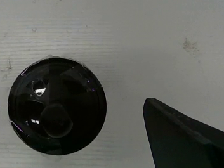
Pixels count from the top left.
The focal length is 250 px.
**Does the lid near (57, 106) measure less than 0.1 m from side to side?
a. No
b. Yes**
b

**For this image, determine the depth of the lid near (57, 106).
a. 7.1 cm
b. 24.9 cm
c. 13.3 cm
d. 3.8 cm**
c

